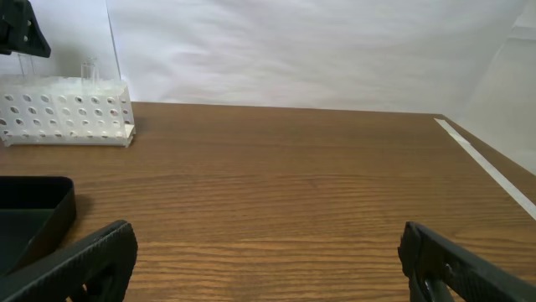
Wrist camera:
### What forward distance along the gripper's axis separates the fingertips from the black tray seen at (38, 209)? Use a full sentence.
Along where the gripper points, the separation between its tips and the black tray is 17.0 centimetres.

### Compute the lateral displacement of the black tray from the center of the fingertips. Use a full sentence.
The lateral shift required before the jaws line up with the black tray is 27.0 centimetres left.

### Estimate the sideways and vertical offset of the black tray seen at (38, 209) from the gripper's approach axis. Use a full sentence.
The in-plane displacement from the gripper axis to the black tray seen at (38, 209) amounts to 27.0 centimetres left and 13.4 centimetres down.

